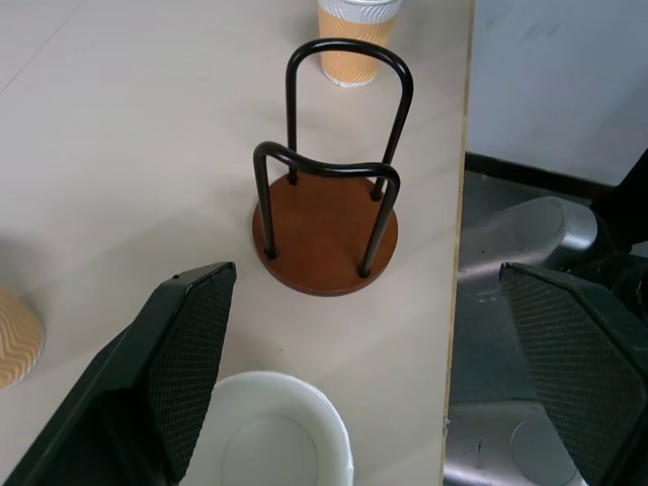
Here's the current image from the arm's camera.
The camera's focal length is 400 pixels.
How far into the scene is the holder, counting from the camera? (in m)
Answer: ~0.290 m
how long the holder in real life
(in m)
Answer: ~0.154 m
How much jaw opening does the holder require? (in m)
Answer: ~0.065 m
